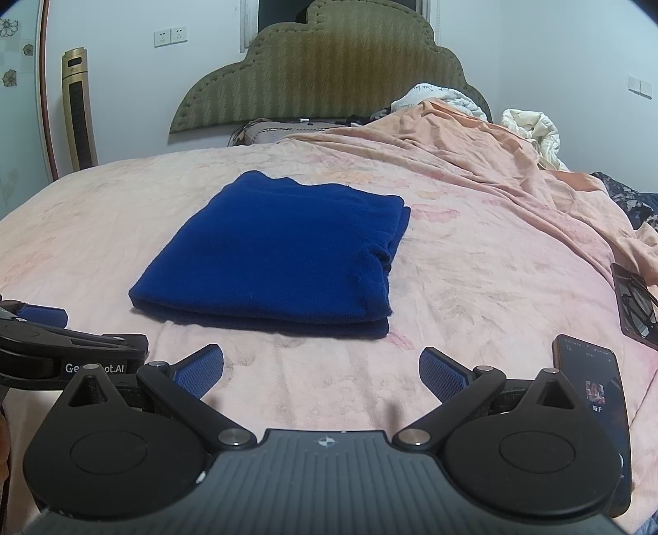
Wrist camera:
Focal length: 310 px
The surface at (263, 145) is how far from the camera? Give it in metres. Roughly 0.767 m.
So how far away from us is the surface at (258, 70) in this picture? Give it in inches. The surface at (258, 70) sits about 49.3 in away.
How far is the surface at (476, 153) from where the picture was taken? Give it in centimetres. That's 63.7 cm.
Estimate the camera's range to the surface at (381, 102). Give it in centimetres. Depth: 155.7 cm.
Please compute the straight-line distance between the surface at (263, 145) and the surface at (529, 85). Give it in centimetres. About 199.7 cm apart.
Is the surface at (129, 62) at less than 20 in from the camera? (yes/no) no
